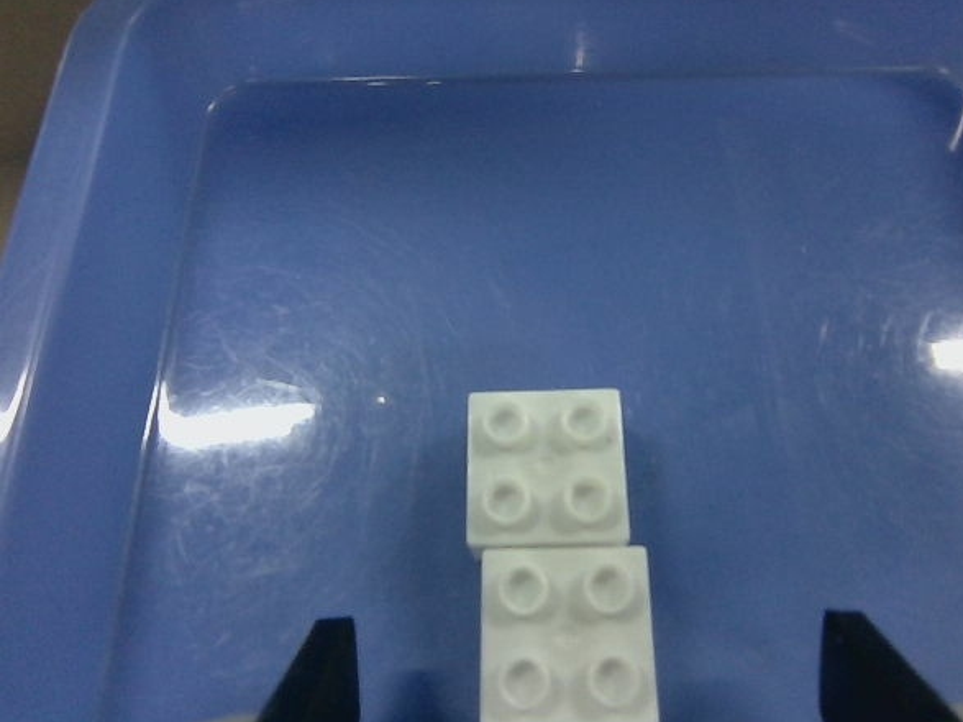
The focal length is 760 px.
I need to line up with the blue tray at (x=328, y=260). How far sideways, in cm? No need to be exact. Write numbers in words. Answer: six centimetres to the left
how far do the fingers have to go forward to get to the blue tray at (x=328, y=260)
I need it in cm. No need to be exact. Write numbers in words. Answer: four centimetres
